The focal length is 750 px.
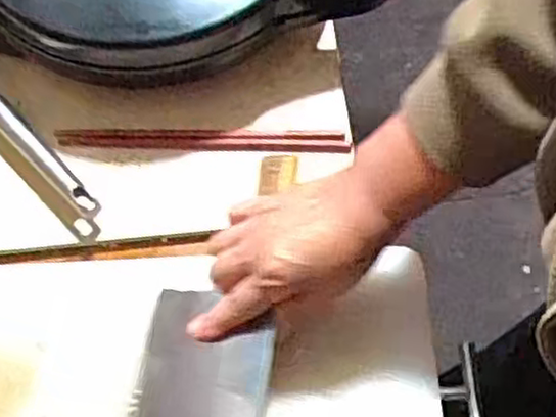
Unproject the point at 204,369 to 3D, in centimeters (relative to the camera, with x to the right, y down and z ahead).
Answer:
(-5.3, 11.7, 54.2)

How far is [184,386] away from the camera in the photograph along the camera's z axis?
21.17 inches

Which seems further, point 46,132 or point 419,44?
point 419,44

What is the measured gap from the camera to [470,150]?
42.3cm

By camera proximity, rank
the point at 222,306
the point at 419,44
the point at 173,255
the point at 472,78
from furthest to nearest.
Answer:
the point at 419,44 > the point at 173,255 > the point at 222,306 > the point at 472,78

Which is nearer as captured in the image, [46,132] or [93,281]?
[93,281]

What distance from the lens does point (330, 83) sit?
637 mm

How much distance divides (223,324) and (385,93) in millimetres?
1100

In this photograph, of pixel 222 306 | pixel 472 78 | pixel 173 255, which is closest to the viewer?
pixel 472 78

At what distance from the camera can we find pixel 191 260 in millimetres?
560

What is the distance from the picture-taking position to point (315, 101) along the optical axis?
0.62m

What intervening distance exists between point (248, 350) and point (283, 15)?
251mm

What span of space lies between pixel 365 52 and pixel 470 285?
49.0cm

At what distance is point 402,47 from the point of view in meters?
1.46

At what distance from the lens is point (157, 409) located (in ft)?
1.74

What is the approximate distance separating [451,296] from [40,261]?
37.29 inches

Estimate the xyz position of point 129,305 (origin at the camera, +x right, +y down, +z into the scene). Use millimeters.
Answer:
(-109, 71, 545)

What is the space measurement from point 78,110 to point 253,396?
274 mm

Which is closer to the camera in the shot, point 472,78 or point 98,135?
point 472,78

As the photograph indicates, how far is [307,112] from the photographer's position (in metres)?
0.61

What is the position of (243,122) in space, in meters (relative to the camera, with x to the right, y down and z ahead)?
(-0.028, -0.071, 0.615)

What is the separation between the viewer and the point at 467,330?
54.27 inches

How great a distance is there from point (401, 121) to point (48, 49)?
0.28 metres
